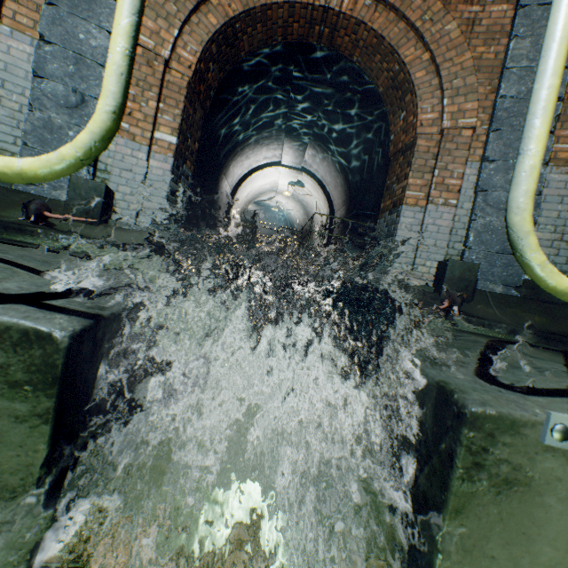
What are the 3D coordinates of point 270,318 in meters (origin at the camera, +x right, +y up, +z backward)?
(-0.11, -0.26, -2.18)

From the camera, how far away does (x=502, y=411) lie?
68cm

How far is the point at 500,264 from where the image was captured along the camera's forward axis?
3525mm

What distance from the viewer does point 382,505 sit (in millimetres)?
914

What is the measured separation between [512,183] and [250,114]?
843 cm

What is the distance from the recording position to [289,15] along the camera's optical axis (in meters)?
4.22

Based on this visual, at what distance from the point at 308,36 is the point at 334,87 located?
2.09m

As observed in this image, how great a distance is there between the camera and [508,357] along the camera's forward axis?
1.23m

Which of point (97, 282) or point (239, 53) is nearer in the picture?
point (97, 282)

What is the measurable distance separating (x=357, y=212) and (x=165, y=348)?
7864mm

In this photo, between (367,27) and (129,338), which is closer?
(129,338)

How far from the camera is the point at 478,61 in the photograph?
384cm

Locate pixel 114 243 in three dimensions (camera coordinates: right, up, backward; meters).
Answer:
(-1.51, 0.36, -2.53)

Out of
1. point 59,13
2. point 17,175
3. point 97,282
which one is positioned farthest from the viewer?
point 59,13

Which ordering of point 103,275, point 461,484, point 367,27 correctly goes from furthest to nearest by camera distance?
point 367,27
point 103,275
point 461,484

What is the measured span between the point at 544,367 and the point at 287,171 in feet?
39.1

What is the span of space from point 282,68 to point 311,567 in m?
7.79

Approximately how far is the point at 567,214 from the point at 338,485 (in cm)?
442

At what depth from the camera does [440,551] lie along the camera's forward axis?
2.30 feet

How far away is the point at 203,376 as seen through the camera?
1309 mm

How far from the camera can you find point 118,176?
3.53 m

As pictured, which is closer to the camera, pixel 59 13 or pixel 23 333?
pixel 23 333

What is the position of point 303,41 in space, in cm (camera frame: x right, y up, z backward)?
(33, 401, -469)
